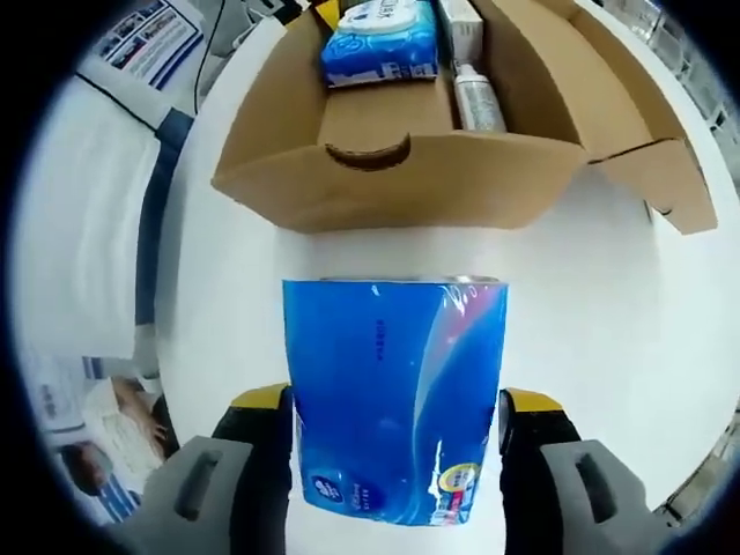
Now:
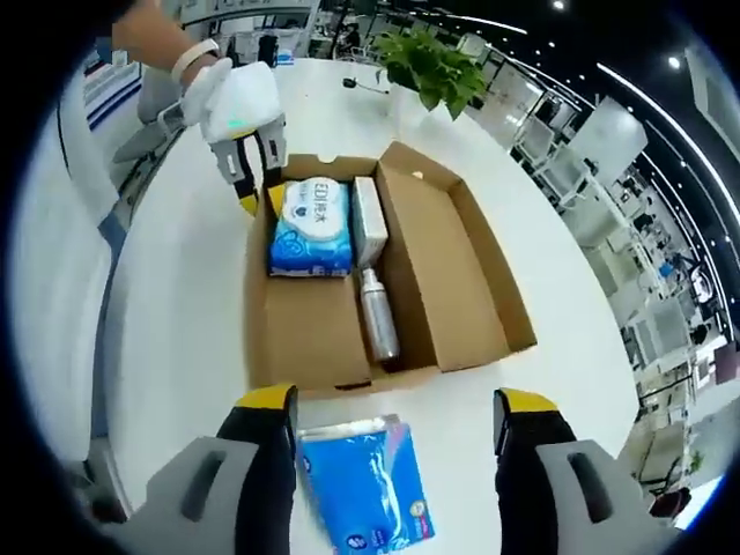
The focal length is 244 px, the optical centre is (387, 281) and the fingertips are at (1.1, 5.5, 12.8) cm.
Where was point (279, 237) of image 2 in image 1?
[331, 42]
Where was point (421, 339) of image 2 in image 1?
[548, 119]
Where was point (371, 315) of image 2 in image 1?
[465, 105]
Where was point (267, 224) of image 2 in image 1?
[320, 41]
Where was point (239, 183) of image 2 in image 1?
[280, 12]
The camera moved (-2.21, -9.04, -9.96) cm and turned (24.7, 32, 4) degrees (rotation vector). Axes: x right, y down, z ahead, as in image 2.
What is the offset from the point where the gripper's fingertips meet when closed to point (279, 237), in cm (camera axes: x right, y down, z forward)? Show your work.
Match in image 1: (331, 42)
Lens distortion: large, but it has little effect on this depth
Without the rotation = (331, 42) rotated by (-24.7, -32, -4) degrees = (177, 163)
Shift in x = 177 - 279 = -102 px
Pixels from centre = 177 - 387 = -210 px
Depth = (focal length * move right - pixels from centre * move ahead) / shift = (244 * (-2.21) - (-210) * (-9.96)) / (-102) = (-539.24 - 2091.6) / (-102) = -2630.84 / (-102) = 25.8 cm
Right of the camera: about -12.4 cm
Down from the camera: about -5.1 cm
Offset = (right, down, depth) - fingertips = (-12.4, -5.1, 25.8) - (1.1, 5.5, 12.8) = (-13.5, -10.6, 13.0) cm
Is that point where the fingertips would close? no
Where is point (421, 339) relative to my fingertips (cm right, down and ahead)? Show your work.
Match in image 1: (548, 119)
Lens distortion: too large to triangulate
Depth by eye: about 22.2 cm
Right of the camera: about 3.2 cm
Down from the camera: about 5.4 cm
Offset = (right, down, depth) - fingertips = (3.2, 5.4, 22.2) - (1.1, 5.5, 12.8) = (2.1, -0.1, 9.4) cm
Is that point where the fingertips would close? no
